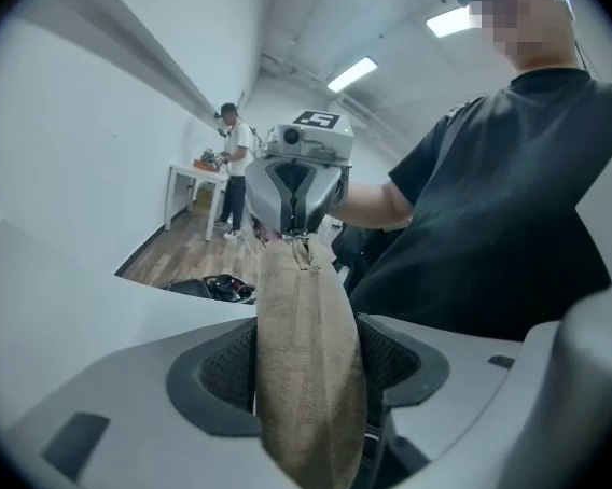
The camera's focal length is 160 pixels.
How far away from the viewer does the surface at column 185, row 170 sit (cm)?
139.9 cm
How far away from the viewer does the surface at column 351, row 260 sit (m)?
0.871 m
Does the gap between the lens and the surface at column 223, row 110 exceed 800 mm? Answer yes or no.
yes
